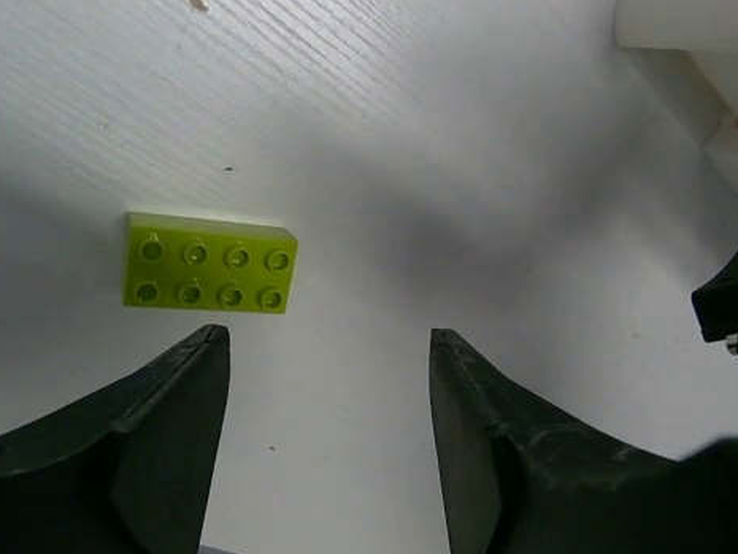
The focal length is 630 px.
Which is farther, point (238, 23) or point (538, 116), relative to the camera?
point (538, 116)

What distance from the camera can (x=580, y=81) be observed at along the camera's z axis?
29.4cm

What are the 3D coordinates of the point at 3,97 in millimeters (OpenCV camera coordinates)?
(-123, -61, 204)

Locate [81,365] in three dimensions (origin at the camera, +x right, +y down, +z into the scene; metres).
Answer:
(-0.116, 0.036, 0.247)

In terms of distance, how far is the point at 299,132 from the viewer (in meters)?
0.249

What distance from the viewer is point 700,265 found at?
14.78 inches

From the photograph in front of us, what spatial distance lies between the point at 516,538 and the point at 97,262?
0.676 ft

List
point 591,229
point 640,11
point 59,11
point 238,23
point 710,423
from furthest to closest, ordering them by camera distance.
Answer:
1. point 710,423
2. point 591,229
3. point 640,11
4. point 238,23
5. point 59,11

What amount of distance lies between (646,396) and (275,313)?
266 millimetres

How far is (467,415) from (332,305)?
0.188 m

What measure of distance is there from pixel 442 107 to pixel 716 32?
110 mm

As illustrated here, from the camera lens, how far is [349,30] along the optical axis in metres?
0.243

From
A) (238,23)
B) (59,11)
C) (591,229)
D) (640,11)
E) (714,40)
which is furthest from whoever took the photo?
(591,229)

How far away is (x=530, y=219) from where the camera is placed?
0.312m

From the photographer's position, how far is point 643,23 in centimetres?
27.7

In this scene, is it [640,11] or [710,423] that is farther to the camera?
[710,423]

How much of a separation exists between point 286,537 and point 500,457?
10.82 inches

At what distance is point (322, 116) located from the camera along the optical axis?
25.1 cm

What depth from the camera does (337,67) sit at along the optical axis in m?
0.246

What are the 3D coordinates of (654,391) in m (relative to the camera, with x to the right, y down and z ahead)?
(0.181, 0.073, 0.400)

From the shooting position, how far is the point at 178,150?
23.3 cm

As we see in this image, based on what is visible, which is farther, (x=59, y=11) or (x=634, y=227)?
(x=634, y=227)

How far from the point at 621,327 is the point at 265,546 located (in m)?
0.233
